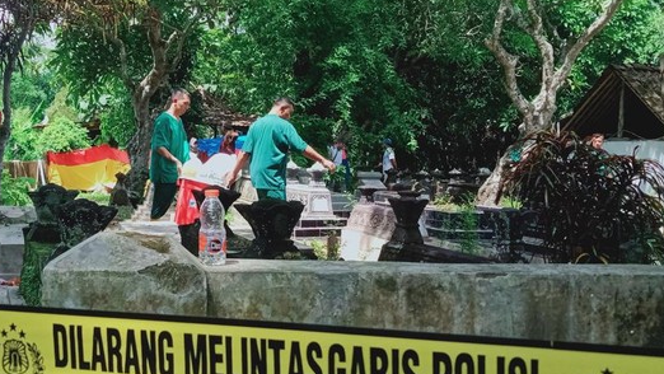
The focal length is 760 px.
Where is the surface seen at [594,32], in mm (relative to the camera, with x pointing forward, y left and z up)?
(16285, -5504, 3238)

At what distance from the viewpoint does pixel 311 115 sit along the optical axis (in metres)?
20.8

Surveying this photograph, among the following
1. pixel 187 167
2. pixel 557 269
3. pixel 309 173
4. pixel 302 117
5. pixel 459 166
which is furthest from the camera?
pixel 459 166

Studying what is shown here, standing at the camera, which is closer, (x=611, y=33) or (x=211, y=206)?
(x=211, y=206)

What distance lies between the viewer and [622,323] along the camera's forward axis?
3570 mm

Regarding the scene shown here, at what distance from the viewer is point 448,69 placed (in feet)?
80.8

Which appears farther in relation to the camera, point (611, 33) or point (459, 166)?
point (459, 166)

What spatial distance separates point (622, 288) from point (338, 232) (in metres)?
8.91

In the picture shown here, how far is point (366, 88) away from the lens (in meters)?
21.0

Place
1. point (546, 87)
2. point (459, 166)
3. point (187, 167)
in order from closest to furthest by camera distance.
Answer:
1. point (187, 167)
2. point (546, 87)
3. point (459, 166)

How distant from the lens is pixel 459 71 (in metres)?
24.6

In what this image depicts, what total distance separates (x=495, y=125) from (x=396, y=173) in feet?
25.1

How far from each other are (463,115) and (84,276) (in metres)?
22.7

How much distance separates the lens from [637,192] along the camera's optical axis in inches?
229

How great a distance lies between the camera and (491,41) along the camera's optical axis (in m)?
16.9

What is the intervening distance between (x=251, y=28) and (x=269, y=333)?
17.7 m

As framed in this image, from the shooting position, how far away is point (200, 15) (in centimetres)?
1752

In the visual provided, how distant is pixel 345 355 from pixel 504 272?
116 cm

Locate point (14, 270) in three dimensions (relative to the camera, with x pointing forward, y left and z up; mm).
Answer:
(7940, 3364, -882)

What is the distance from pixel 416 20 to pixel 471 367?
20.1 meters

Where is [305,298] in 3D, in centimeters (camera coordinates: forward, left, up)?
(336, 12, -49)

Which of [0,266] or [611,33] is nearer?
[0,266]

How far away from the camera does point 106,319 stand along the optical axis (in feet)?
9.08
